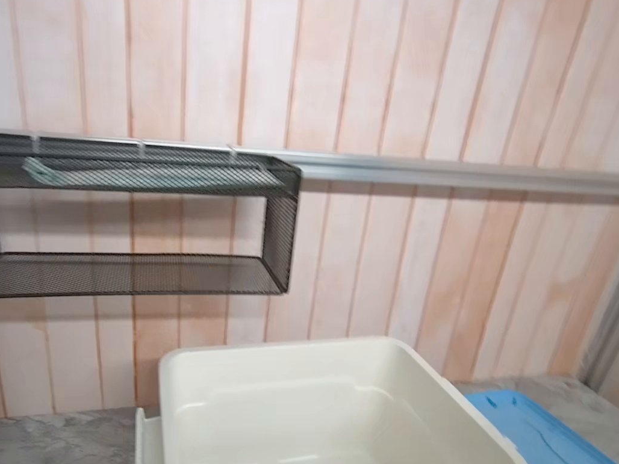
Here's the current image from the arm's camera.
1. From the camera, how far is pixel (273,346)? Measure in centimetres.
I'd say 49.5 cm.
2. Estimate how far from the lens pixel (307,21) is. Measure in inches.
About 21.3 in.
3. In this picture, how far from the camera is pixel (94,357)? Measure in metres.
That's 0.543 m.
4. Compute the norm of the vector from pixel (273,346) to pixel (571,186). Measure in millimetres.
529 mm or so.
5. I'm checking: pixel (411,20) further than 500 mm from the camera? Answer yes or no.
yes
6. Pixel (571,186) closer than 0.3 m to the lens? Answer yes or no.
no
